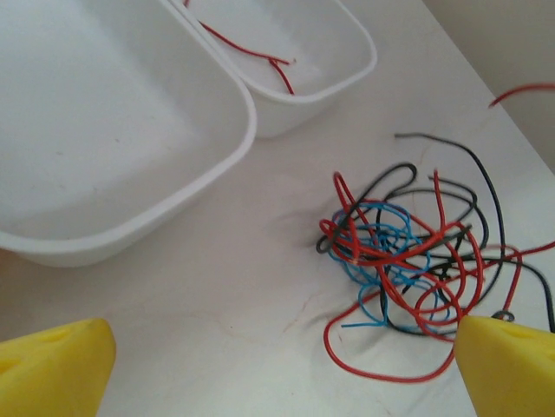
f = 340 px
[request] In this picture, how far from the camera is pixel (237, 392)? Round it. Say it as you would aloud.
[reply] eight inches
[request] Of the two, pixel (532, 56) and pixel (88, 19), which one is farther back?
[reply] pixel (532, 56)
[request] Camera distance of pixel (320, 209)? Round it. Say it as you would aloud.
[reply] eleven inches
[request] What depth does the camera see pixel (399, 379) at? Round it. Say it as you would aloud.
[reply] ten inches
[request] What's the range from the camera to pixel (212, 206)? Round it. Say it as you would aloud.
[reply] ten inches
